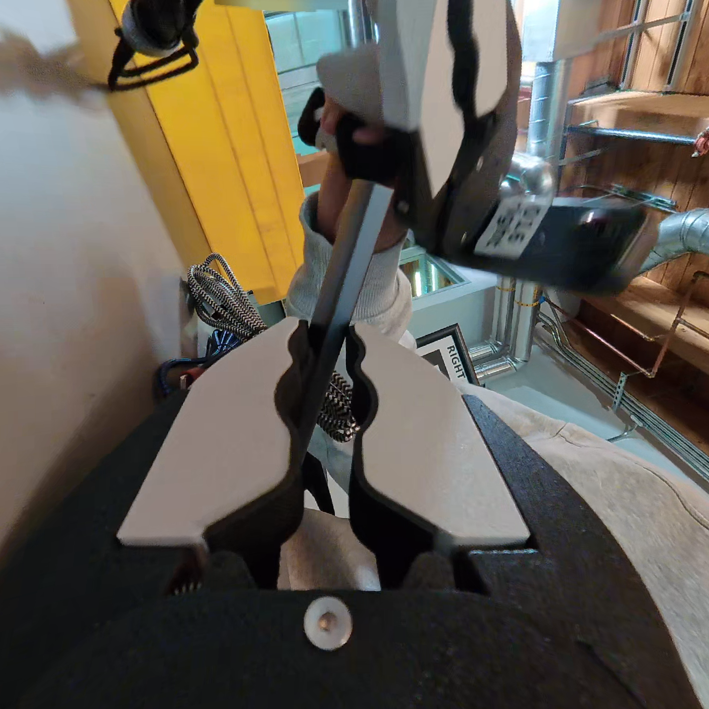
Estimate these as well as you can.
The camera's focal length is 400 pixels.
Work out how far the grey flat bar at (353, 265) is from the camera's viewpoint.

around 11.9cm

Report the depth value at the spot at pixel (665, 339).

around 250.8cm

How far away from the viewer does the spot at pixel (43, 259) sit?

around 10.0cm

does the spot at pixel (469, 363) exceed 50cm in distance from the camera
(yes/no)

yes

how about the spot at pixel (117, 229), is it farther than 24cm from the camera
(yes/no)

no

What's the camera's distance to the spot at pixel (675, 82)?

around 246.4cm

